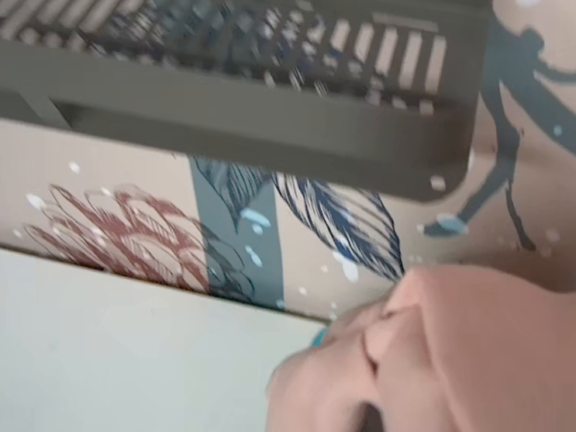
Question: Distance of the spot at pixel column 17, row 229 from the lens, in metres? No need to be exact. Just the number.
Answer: 0.69

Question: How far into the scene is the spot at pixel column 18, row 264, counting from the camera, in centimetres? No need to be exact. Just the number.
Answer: 67

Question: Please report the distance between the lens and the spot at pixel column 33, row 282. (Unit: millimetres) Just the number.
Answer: 652

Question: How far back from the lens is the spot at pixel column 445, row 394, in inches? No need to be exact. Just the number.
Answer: 3

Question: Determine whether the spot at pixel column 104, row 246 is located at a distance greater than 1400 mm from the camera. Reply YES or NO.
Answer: NO

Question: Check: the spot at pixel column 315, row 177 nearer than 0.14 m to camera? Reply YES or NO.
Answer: NO

